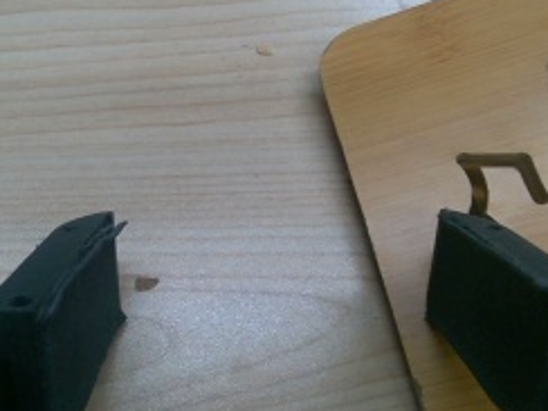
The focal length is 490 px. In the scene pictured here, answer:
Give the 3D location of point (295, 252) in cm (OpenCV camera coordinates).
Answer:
(0.5, 1.2, 12.0)

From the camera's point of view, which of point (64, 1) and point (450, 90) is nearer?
point (450, 90)

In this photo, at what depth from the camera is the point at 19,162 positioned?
4.60 inches

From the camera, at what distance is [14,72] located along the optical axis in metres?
0.128

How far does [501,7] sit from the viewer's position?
4.79 inches

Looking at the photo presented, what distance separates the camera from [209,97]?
137mm

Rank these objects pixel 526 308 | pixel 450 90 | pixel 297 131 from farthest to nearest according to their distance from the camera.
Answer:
pixel 297 131
pixel 450 90
pixel 526 308

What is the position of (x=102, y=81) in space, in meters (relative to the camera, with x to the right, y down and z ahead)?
(-0.048, -0.034, 0.132)

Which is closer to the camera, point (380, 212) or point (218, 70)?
point (380, 212)

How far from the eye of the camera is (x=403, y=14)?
0.129 metres

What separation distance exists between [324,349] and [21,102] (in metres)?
0.100

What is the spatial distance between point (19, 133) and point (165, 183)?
0.040 m

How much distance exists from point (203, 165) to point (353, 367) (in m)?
0.061

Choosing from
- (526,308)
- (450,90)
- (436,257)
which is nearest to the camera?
(526,308)

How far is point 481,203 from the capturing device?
0.104 metres

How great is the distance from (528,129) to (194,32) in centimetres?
9.4

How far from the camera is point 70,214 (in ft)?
0.373

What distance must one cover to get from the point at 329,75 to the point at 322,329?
0.063 meters

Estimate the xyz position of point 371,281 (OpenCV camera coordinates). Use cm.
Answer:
(2.3, 1.8, 12.0)

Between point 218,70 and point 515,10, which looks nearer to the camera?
point 515,10

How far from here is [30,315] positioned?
5.7 cm

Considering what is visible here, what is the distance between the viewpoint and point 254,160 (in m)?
0.130

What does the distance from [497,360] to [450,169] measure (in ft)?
0.144
